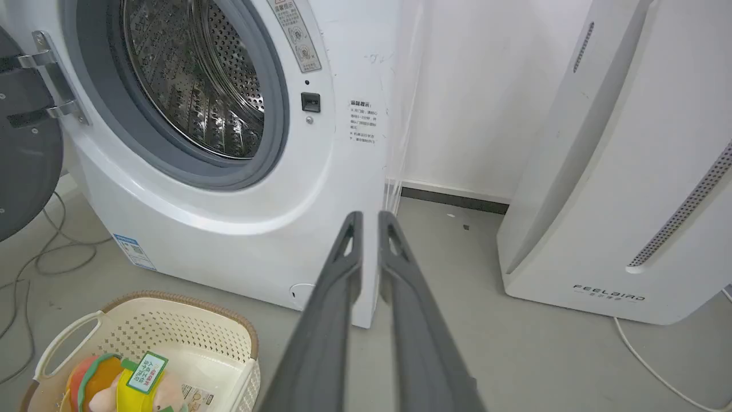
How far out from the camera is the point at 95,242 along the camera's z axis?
0.775m

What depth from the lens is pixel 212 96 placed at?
2.249 feet

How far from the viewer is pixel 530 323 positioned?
2.101 feet

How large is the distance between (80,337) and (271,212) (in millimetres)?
540

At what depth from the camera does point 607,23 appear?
401 millimetres

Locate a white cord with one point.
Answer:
[646, 367]

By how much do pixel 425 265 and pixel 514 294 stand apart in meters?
0.224

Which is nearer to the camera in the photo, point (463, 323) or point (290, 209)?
point (290, 209)

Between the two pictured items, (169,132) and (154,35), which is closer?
(169,132)

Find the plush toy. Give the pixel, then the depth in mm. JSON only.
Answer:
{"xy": [114, 388], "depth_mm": 398}

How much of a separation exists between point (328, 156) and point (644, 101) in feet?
1.409

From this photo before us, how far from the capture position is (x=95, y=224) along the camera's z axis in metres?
0.834

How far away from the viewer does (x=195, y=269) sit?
61.4 cm

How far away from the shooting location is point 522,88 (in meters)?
0.700

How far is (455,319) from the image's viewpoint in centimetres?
64.5

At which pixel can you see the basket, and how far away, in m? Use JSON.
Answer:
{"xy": [189, 328], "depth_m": 0.513}

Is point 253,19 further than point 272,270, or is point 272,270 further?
point 272,270

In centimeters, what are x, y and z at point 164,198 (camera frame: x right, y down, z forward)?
(-37.3, -1.0, 51.2)

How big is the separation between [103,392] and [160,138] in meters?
0.407

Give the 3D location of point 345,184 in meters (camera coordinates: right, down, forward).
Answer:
(-0.027, -0.025, 0.367)
